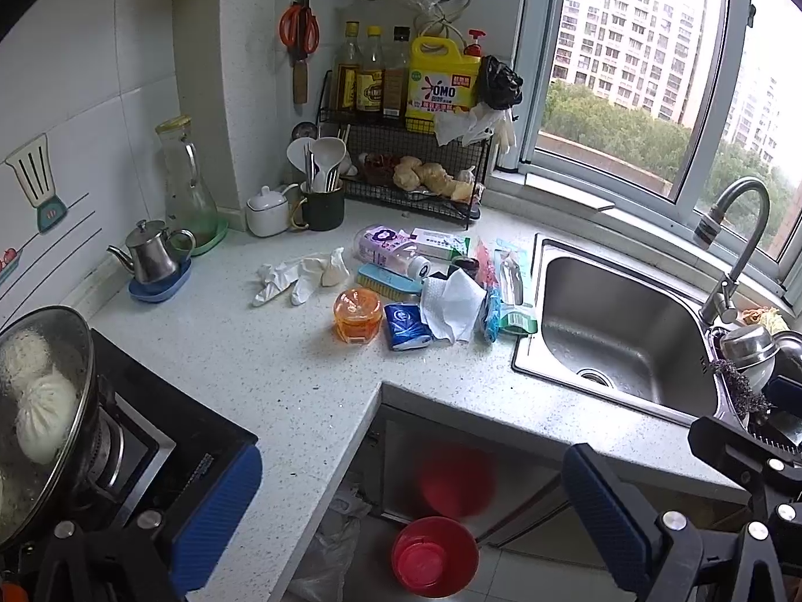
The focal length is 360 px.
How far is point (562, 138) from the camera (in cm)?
74.2
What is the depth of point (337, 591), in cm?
75.2
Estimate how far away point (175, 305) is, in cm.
50.8
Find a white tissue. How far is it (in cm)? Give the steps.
Position in the image: (453, 302)
Opposite edges: (437, 339), (461, 268)
Span in the image = √((461 − 437)² + (339 − 268)²) = 75 px
Real span ≈ 10.3 cm
Depth = focal length × real span / span in the image = 360 × 10.3 / 75 = 49.4 cm
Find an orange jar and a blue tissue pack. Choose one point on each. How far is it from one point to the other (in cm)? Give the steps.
Orange jar: at (354, 316), depth ≈ 45.0 cm
Blue tissue pack: at (407, 328), depth ≈ 48.7 cm
Gap across the image ≈ 6.8 cm
Depth gap = 48.7 − 45.0 = 3.7 cm
Distance = √(gap across the image² + depth gap²) = √(6.8² + 3.7²) = 7.7 cm
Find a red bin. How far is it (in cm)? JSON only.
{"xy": [436, 557], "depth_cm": 88.6}
